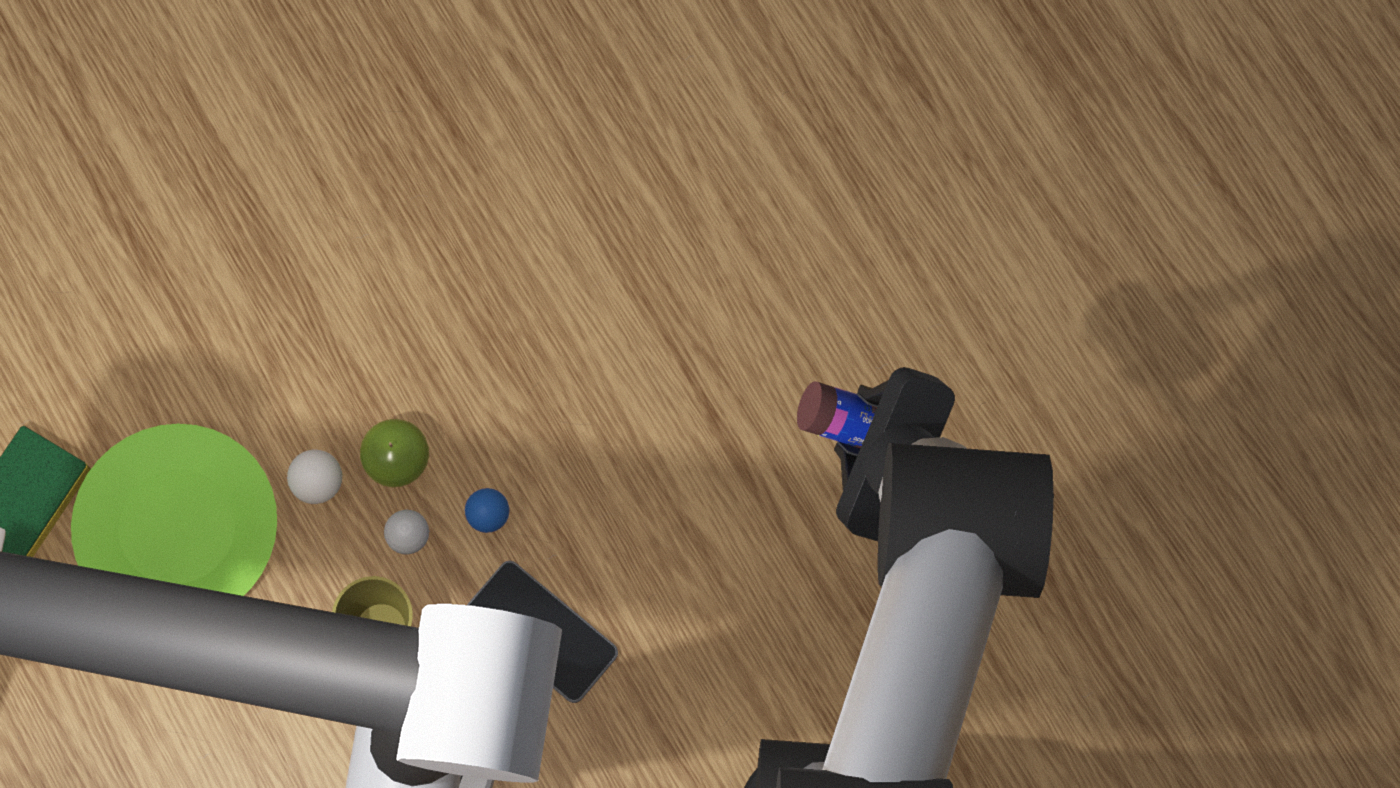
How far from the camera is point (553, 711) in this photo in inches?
93.23

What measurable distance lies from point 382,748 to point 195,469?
49.4cm

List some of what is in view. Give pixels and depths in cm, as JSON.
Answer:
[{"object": "plate", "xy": [177, 510], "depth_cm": 240.5}, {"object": "sponge", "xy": [35, 489], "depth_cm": 238.4}]

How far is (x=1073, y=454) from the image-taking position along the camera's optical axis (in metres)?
2.436

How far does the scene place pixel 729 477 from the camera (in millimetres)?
2425

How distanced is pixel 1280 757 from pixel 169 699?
1054mm

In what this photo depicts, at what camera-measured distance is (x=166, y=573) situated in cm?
239.0

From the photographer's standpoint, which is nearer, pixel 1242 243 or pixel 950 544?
pixel 950 544

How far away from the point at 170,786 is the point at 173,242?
53.5 centimetres

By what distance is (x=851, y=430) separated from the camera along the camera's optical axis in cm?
206.8

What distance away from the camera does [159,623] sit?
5.755ft

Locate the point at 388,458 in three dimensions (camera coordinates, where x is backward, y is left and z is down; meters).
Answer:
(-2.364, 0.295, 0.061)

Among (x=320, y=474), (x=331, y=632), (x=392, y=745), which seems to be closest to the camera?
(x=331, y=632)

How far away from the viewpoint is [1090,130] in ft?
8.258

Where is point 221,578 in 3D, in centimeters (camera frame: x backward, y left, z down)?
(-238.4, 45.6, 17.6)

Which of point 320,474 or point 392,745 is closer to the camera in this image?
point 392,745

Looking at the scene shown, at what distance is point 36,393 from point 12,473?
9.0cm

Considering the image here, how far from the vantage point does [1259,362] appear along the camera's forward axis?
8.076 ft
